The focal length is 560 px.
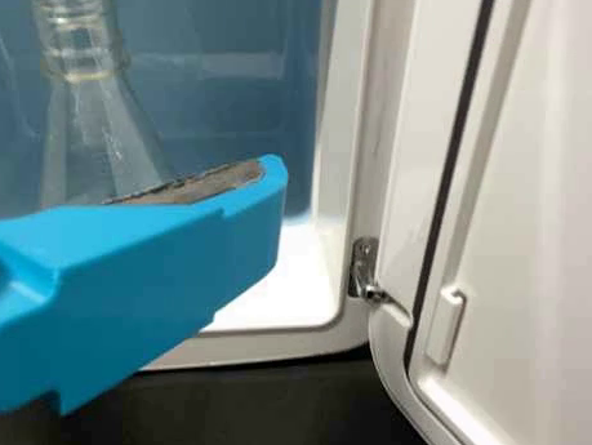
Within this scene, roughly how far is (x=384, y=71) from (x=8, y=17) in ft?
0.912

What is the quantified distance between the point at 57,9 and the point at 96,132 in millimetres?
51

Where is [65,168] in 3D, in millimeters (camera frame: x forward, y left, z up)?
(251, 104, 24)

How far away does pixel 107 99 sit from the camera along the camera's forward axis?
0.245 metres

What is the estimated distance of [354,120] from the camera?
0.221 m

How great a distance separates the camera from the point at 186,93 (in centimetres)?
41.1

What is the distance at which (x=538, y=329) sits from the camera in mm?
178

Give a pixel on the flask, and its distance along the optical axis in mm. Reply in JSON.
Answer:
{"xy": [88, 93], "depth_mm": 239}

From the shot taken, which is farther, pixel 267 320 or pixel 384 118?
pixel 267 320

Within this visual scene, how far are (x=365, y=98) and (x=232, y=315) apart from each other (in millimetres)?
125

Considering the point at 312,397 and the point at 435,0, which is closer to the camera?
the point at 435,0

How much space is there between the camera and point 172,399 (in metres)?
0.266

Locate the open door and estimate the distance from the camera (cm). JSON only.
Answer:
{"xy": [572, 249], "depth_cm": 16.1}

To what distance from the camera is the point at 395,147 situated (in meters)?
0.211

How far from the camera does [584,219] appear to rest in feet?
0.507

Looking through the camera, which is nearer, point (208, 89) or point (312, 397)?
point (312, 397)

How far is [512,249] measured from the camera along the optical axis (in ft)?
0.587

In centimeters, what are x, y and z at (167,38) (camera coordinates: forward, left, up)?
(38.8, 8.8, 12.6)

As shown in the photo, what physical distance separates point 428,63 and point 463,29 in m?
0.018
